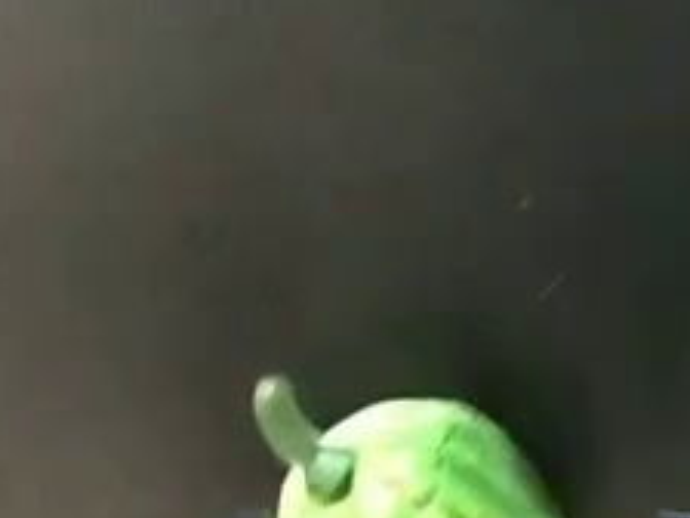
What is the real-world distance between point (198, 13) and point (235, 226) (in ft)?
0.07

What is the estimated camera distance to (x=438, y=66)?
0.355 feet

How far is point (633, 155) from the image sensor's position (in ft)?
0.37

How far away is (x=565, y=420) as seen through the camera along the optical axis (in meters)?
0.12

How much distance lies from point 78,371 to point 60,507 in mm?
18

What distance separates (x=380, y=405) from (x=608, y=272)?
31 mm

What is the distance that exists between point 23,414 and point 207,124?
4.0cm

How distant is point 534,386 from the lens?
4.72 inches

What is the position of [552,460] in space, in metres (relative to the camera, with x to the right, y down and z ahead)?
(0.026, 0.025, 0.124)

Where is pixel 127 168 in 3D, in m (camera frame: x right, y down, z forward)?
(-0.023, -0.009, 0.107)

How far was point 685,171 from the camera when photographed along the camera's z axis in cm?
11.4

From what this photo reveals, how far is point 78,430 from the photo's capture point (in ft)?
0.38

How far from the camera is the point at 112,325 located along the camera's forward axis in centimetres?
11.2

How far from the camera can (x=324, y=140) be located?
10.9 centimetres

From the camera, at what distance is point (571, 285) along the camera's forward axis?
0.12m

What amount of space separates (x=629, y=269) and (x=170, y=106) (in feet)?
0.18

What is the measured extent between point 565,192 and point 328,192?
0.03m

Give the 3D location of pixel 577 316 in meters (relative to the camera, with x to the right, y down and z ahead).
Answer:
(0.027, 0.007, 0.118)
